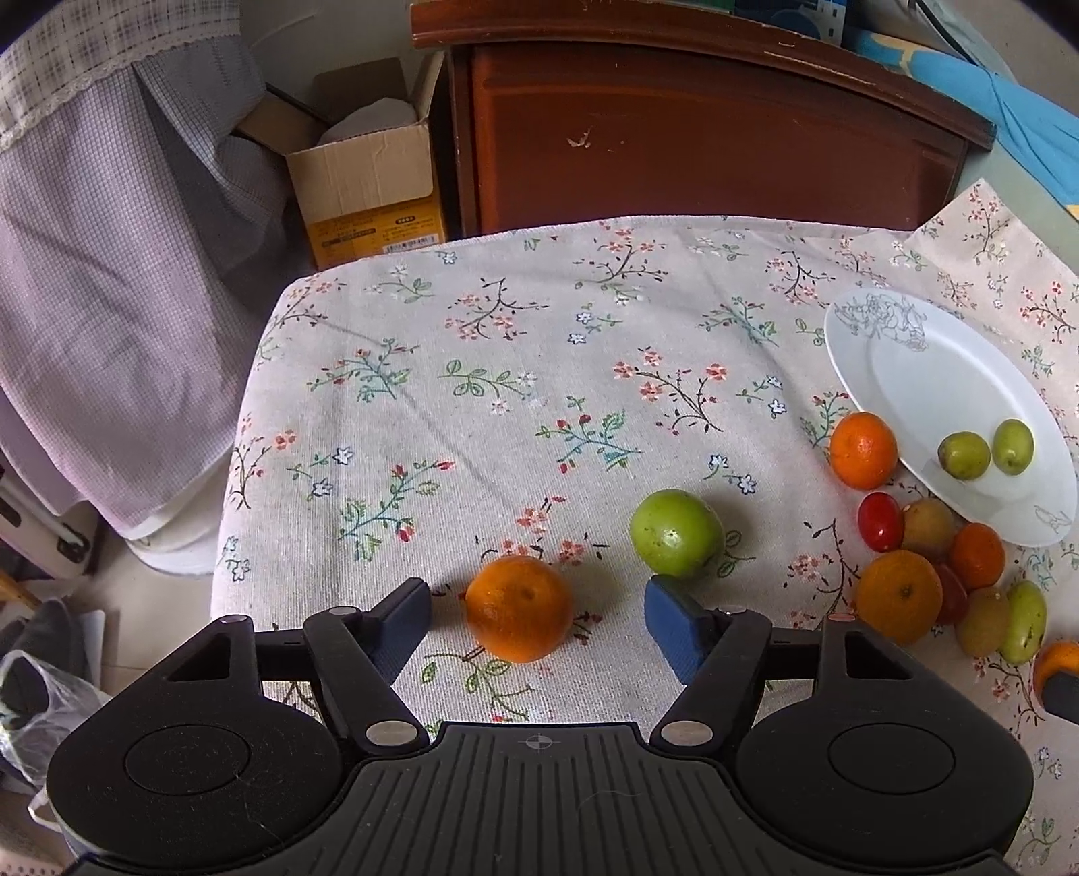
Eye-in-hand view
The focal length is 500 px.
(1) Compare the white plate at (908, 363) with the cardboard box at (365, 193): which one is closer to the camera?
Solution: The white plate.
(2) Let me know whether the orange at (518, 606) exceeds 2 inches in width. (yes/no)
Solution: No.
(3) Depth-wise, the floral cloth at (447, 409) or the orange at (518, 606): which comes first?
Solution: The orange.
(4) In the actual world, the orange at (518, 606) is how far from the cardboard box at (365, 193)?
Solution: 15.3 inches.
